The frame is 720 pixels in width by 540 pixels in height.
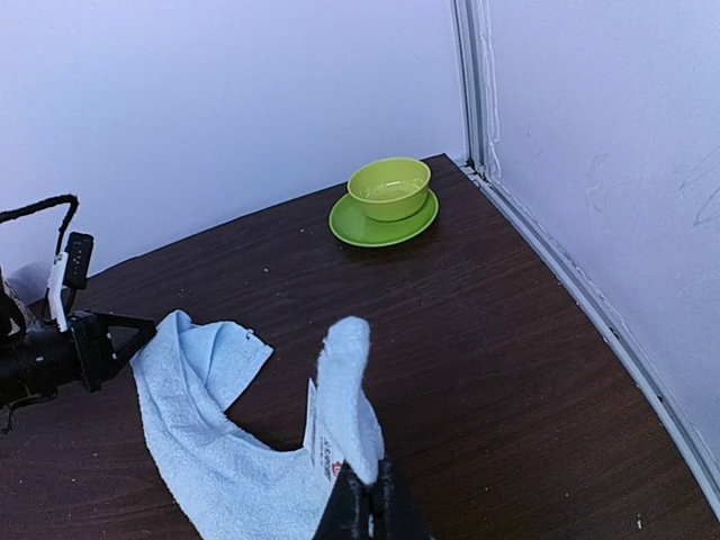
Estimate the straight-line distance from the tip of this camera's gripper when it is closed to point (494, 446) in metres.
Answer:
0.24

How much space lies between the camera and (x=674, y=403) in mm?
292

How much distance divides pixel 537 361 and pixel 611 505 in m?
0.15

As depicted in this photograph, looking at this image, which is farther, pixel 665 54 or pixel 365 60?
pixel 365 60

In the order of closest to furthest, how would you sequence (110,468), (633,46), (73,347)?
(633,46) < (73,347) < (110,468)

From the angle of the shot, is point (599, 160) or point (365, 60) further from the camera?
point (365, 60)

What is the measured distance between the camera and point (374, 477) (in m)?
0.08

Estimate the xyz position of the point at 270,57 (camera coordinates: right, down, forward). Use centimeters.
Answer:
(-13.6, -29.9, 47.7)

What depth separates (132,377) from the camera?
41.1cm

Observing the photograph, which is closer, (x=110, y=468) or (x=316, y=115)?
(x=110, y=468)

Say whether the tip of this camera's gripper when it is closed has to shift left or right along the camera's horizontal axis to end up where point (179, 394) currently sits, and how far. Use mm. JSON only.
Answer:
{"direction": "left", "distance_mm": 191}

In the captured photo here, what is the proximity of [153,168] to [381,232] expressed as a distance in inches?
14.90

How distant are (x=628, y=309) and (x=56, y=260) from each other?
2.002 ft

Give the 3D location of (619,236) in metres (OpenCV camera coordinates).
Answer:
(0.279, -0.034, 0.355)

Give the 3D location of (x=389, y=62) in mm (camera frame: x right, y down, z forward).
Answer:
(36, -309, 519)

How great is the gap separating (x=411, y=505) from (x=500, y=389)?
28.3cm

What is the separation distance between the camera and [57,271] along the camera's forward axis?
10.86 inches

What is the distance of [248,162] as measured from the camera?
0.57 metres

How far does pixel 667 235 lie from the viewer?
278mm

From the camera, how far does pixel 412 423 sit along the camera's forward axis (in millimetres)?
314

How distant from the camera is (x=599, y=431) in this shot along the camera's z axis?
0.863ft

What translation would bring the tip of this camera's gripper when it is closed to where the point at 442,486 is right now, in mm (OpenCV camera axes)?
(60, 121, 175)

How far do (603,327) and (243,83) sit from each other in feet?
1.84

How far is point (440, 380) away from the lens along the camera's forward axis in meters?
0.34

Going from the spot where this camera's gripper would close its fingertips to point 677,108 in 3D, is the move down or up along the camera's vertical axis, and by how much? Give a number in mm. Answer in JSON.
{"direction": "up", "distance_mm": 183}

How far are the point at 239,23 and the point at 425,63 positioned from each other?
0.28 metres

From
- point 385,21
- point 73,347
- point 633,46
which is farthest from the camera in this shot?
point 385,21
